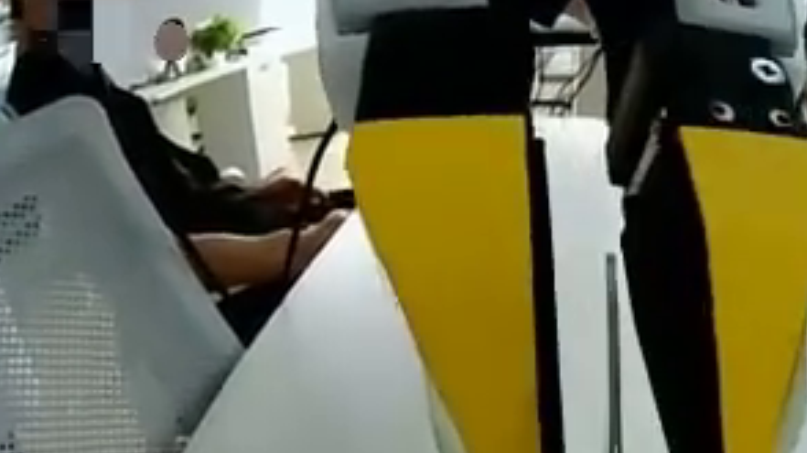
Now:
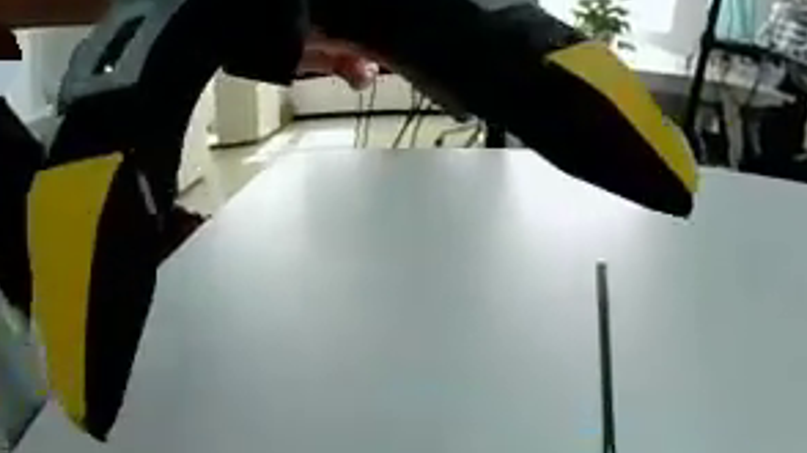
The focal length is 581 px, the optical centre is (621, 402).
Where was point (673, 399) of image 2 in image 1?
out of view
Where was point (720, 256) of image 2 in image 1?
out of view
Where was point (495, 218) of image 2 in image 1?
hidden
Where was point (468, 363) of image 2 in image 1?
hidden
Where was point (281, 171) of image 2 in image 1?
hidden
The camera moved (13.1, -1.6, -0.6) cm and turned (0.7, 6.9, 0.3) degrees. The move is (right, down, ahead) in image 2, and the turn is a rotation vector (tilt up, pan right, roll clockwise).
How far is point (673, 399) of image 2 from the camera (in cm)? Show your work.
Same point in image 1: out of view, so can't triangulate
Depth by eye ≈ 30.3 cm
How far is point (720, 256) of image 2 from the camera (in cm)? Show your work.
Same point in image 1: out of view, so can't triangulate
Depth by eye ≈ 46.5 cm
